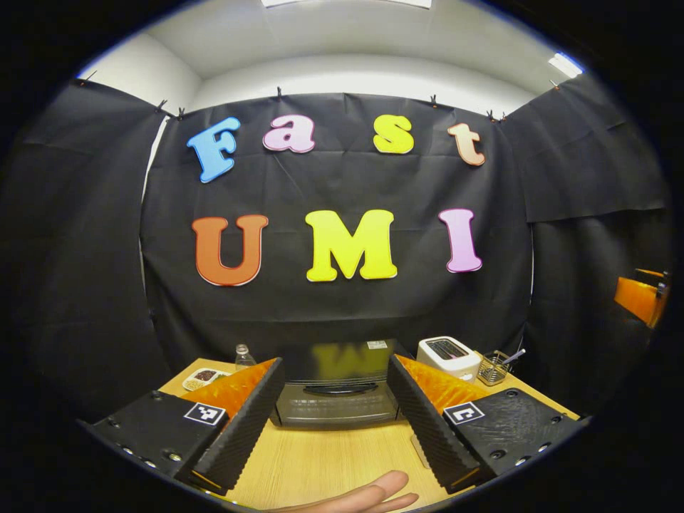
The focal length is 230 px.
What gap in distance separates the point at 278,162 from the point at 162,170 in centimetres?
58.5

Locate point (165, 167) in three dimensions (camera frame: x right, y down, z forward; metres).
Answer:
(-0.811, -0.475, 0.739)

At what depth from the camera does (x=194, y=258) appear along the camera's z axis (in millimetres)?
772

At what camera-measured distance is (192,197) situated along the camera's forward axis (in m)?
0.775

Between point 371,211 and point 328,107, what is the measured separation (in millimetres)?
620

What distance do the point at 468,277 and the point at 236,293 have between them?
36.37 inches

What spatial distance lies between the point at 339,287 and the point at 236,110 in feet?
3.498

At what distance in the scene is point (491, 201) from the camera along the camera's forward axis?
0.839 meters

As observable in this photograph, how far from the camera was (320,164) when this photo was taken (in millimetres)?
841

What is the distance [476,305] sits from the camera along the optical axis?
0.826 m

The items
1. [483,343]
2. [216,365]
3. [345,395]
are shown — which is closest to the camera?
[345,395]

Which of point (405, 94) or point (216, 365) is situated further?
point (405, 94)

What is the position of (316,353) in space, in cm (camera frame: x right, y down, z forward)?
(-6.3, 27.7, 52.3)

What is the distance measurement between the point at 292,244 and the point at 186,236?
1.495ft

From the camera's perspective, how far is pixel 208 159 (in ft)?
2.576

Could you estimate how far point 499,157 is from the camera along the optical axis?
2.786 feet

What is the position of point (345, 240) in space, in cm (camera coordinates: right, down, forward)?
(1.5, -6.7, 83.3)

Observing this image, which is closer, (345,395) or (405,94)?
(345,395)

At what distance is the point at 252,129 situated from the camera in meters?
0.811

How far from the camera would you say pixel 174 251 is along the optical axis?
2.476ft

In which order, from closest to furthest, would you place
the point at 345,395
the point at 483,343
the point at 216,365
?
the point at 345,395 → the point at 216,365 → the point at 483,343

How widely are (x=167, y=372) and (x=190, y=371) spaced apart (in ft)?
1.055

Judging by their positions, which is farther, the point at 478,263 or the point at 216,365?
the point at 478,263
